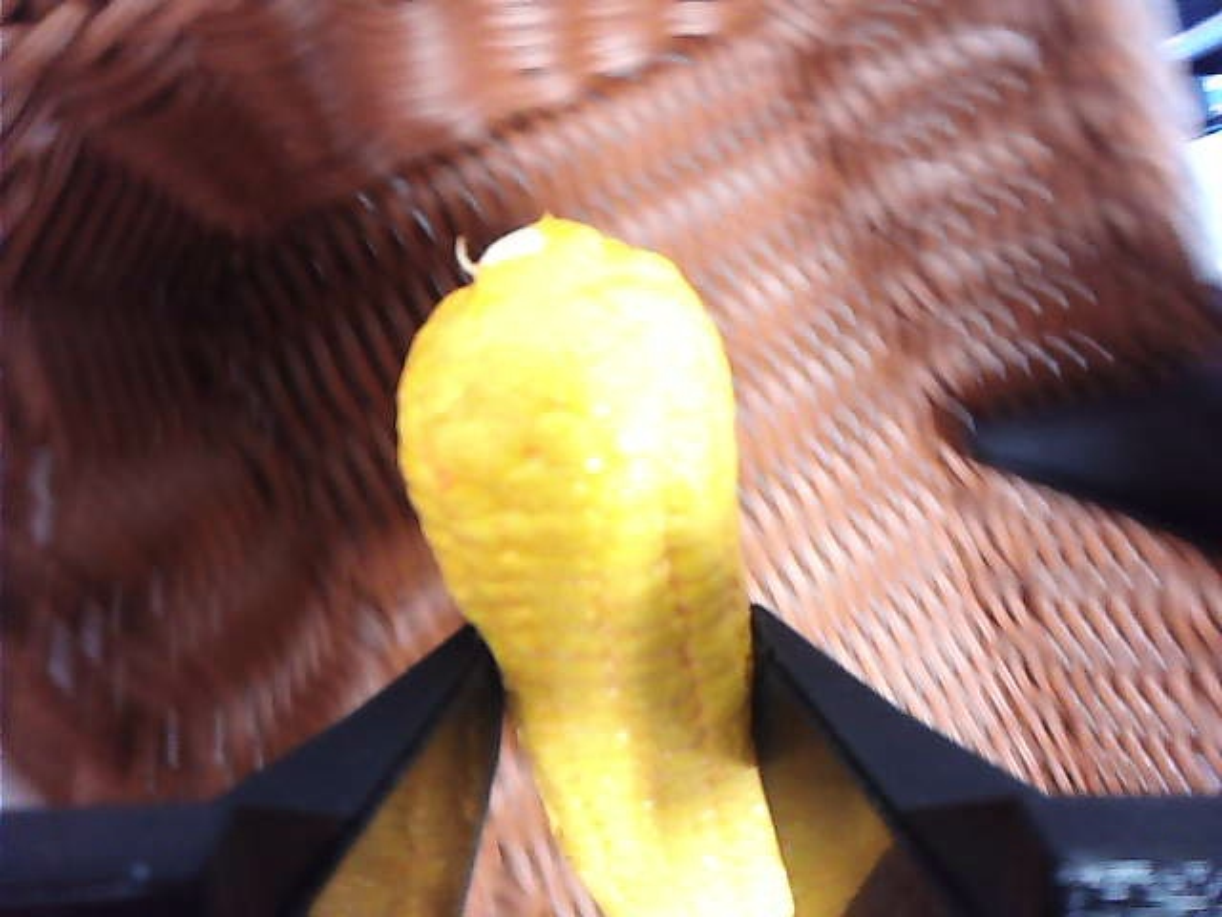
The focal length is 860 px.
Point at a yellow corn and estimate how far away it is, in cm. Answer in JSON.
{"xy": [569, 457], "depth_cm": 11.4}
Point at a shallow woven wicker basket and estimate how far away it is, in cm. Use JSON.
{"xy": [172, 352], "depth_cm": 19.0}
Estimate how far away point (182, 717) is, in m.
0.18
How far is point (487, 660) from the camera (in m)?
0.14
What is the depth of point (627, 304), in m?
0.12
